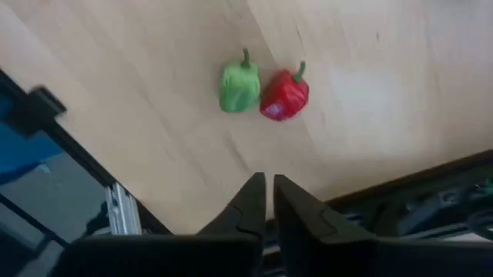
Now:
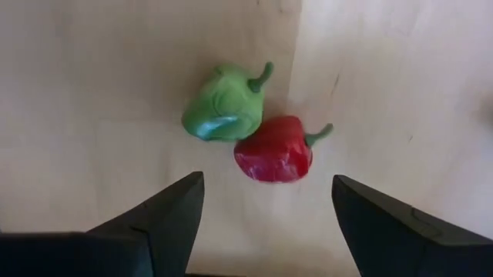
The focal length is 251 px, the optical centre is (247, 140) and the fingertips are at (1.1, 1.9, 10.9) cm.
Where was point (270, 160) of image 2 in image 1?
[281, 103]
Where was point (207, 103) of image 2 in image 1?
[225, 90]
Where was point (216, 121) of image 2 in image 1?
[235, 98]
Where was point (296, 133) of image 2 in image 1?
[285, 78]
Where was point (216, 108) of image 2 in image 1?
[230, 90]
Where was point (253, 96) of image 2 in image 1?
[247, 72]
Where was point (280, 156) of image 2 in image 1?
[284, 98]
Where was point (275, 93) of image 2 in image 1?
[265, 62]
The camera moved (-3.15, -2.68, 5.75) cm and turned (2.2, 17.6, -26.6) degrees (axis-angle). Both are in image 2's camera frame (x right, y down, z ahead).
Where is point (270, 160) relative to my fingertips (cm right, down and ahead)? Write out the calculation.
Match in image 1: (281, 103)
Lens distortion: small
With the camera's turn undone = (281, 103) rotated by (-2.2, -17.6, 26.6) degrees = (217, 114)
Parallax in x = 217 - 270 = -53 px
Pixels from centre = 217 - 247 = -30 px
Depth = (focal length * move right - pixels from centre * move ahead) / parallax = (251 * (-3.15) - (-30) * 5.75) / (-53) = (-790.65 - (-172.5)) / (-53) = -618.15 / (-53) = 11.7 cm
Right of the camera = (x - centre x) * depth / focal length = (270 - 247) * 11.7 / 251 = 1.1 cm
Down from the camera = (y - centre y) * depth / focal length = (160 - 140) * 11.7 / 251 = 0.9 cm
Offset = (right, down, depth) - fingertips = (1.1, 0.9, 11.7) - (1.1, 1.9, 10.9) = (0.0, -1.0, 0.8) cm
Would closing now pinch that exact spot? maybe
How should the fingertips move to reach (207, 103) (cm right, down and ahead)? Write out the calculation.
Match in image 1: (225, 90)
Lens distortion: small
With the camera's turn undone = (225, 90) rotated by (-2.2, -17.6, 26.6) degrees = (171, 74)
Parallax in x = 171 - 207 = -36 px
Pixels from centre = 171 - 247 = -76 px
Depth = (focal length * move right - pixels from centre * move ahead) / parallax = (251 * (-3.15) - (-76) * 5.75) / (-36) = (-790.65 - (-437)) / (-36) = -353.65 / (-36) = 9.8 cm
Right of the camera = (x - centre x) * depth / focal length = (207 - 247) * 9.8 / 251 = -1.6 cm
Down from the camera = (y - centre y) * depth / focal length = (103 - 140) * 9.8 / 251 = -1.4 cm
Offset = (right, down, depth) - fingertips = (-1.6, -1.4, 9.8) - (1.1, 1.9, 10.9) = (-2.7, -3.3, -1.1) cm
Would closing now pinch that exact spot? no
